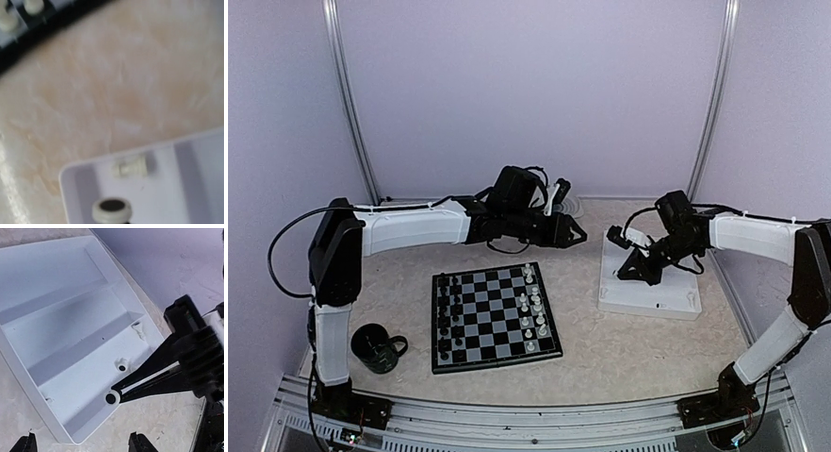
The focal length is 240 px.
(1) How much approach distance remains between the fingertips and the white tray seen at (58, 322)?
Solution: 9.9 inches.
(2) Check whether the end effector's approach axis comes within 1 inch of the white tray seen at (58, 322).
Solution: Nope.
